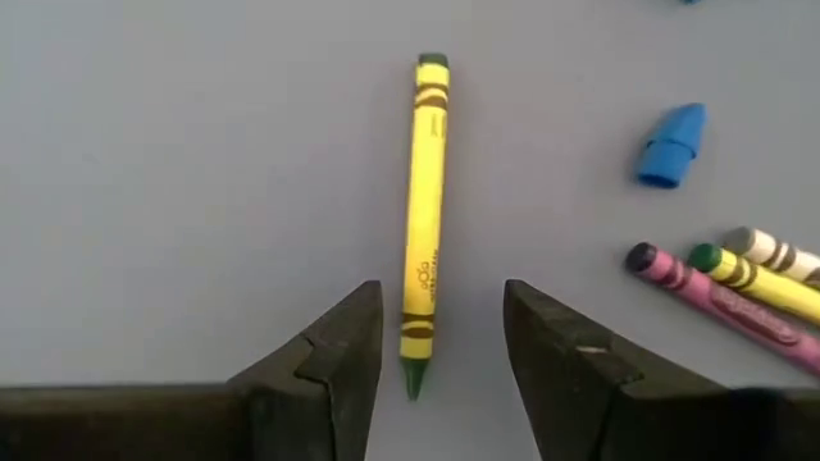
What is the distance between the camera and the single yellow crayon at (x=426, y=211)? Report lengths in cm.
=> I'd estimate 10.9 cm.
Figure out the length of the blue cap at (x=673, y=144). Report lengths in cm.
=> I'd put the blue cap at (x=673, y=144) at 2.4 cm.
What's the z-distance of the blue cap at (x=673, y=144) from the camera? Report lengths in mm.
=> I'd say 110 mm.
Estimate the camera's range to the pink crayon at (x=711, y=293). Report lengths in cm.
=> Maybe 11.1 cm.
